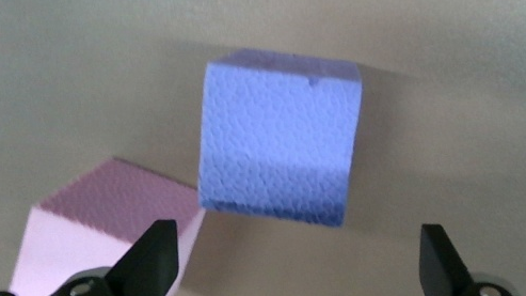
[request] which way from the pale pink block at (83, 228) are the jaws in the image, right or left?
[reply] right
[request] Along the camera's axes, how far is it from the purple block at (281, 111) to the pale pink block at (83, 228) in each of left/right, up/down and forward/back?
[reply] left 8.4 centimetres, then down 4.9 centimetres, then forward 1.6 centimetres
